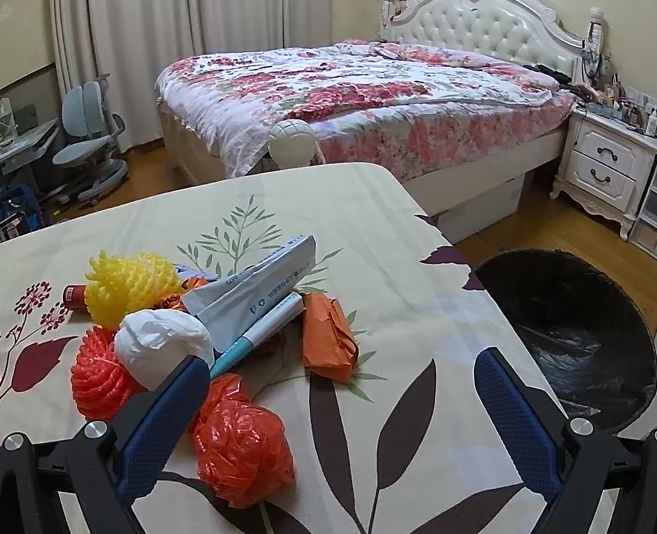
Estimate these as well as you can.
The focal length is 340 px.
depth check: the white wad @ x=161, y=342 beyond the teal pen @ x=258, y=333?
No.
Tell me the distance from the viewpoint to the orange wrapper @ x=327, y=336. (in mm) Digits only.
206
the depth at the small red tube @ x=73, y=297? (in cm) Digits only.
24.0
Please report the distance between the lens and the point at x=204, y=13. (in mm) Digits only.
2079
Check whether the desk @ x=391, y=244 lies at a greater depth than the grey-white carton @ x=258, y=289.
Yes.
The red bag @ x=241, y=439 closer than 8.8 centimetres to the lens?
No.
